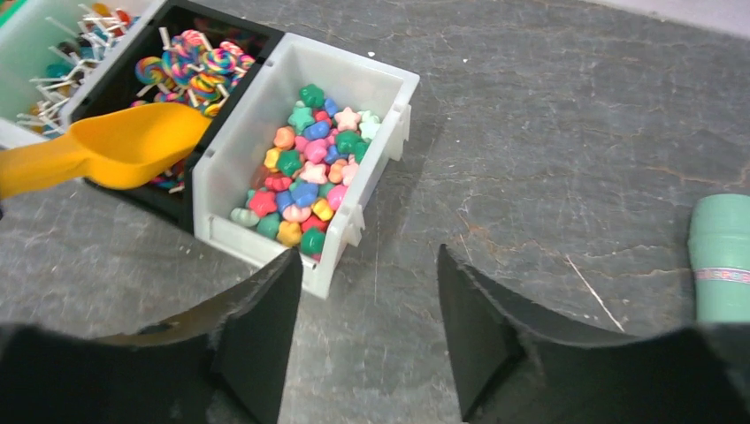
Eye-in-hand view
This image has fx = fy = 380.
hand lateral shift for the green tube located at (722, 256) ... Right 257 mm
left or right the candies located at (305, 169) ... Left
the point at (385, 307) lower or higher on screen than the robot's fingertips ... Lower
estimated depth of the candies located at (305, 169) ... 327 mm
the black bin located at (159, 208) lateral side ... Left
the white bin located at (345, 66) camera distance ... 307 mm
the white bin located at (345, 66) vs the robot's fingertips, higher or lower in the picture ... Higher
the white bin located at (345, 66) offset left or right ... Left 21 mm
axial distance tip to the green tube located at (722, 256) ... 69 mm
